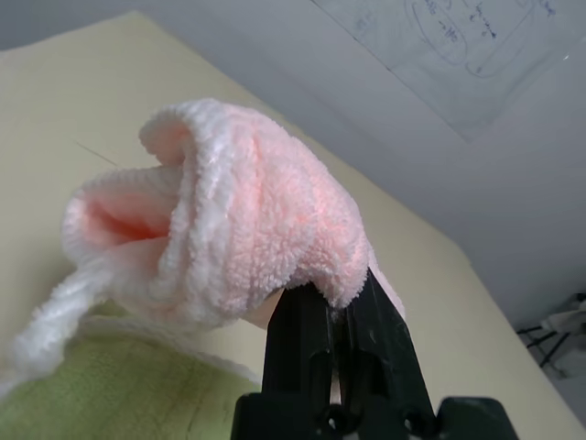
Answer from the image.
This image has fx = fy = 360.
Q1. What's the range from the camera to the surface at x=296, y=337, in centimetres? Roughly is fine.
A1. Roughly 8 centimetres

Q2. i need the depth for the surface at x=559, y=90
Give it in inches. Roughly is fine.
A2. Roughly 50 inches

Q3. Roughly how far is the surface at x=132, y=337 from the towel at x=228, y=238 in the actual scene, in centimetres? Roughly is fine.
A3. Roughly 16 centimetres

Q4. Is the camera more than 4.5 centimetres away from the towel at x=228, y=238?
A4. Yes

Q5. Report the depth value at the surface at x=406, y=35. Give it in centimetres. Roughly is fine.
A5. Roughly 112 centimetres

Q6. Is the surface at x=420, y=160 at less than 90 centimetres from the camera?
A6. No

